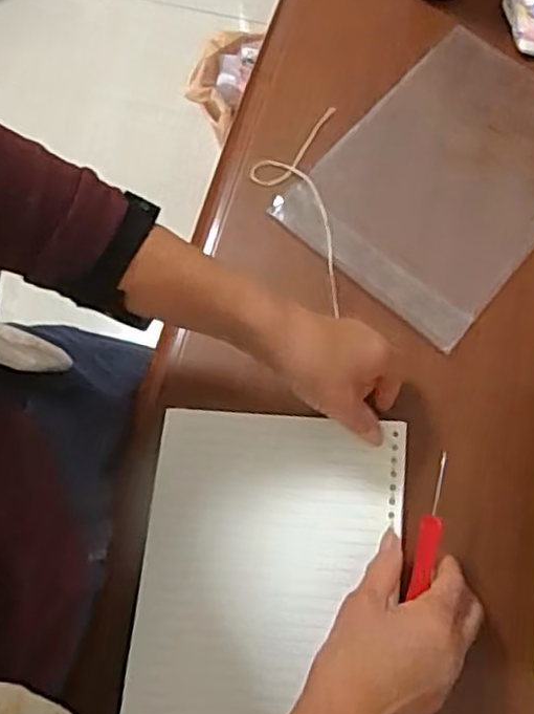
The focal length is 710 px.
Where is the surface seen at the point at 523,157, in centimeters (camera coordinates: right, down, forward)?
(22.0, -17.1, 57.7)

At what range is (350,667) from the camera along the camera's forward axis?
0.406 m

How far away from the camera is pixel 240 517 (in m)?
0.519

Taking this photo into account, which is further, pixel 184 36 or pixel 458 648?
pixel 184 36

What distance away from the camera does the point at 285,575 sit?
0.508 m

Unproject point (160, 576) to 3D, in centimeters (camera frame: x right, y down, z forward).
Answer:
(-6.8, 14.7, 51.2)

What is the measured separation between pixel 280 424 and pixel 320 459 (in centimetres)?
4.0

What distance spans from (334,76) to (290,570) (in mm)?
432

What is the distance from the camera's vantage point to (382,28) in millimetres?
652

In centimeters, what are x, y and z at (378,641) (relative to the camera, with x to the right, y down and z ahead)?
(6.6, 16.1, 41.3)

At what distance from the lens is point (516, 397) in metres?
0.523

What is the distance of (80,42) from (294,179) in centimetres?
142.7

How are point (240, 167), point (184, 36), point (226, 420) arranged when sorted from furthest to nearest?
point (184, 36) > point (240, 167) > point (226, 420)

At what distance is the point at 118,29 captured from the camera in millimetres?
1774

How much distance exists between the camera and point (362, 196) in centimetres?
59.0

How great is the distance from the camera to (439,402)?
1.743 feet

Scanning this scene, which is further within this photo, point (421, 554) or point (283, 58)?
point (283, 58)

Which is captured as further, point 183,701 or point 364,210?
point 364,210

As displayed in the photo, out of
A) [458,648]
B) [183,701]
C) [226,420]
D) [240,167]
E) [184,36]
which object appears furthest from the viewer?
[184,36]

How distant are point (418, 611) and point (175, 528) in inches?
7.16

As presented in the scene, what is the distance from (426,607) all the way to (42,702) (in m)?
0.208

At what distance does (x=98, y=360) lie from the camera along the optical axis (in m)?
0.613

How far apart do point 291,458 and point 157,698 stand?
17.3 centimetres
